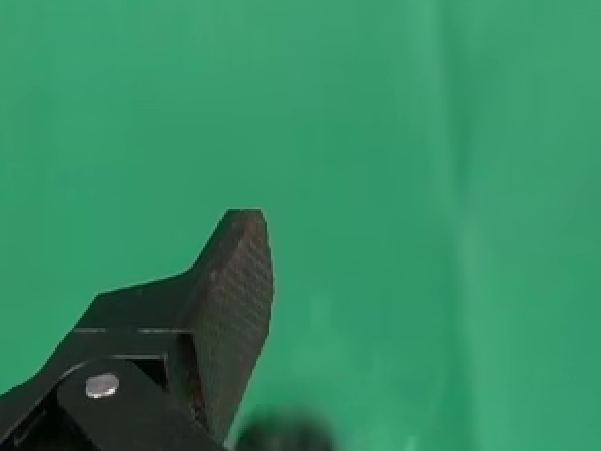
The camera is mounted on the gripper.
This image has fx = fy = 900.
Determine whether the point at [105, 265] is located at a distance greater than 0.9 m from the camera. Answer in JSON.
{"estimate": false}
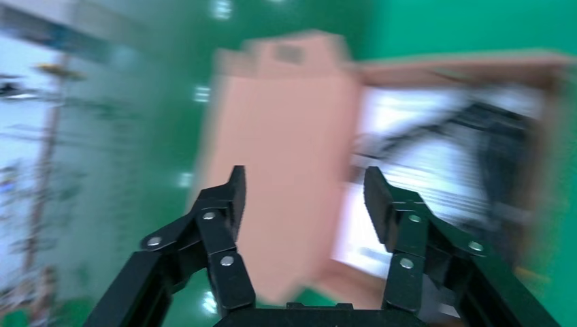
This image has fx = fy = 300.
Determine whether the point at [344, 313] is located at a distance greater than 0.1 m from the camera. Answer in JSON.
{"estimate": false}
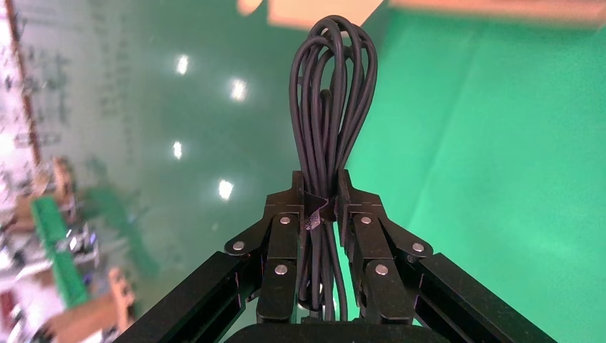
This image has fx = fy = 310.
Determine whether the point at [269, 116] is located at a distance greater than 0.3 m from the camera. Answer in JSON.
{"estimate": true}
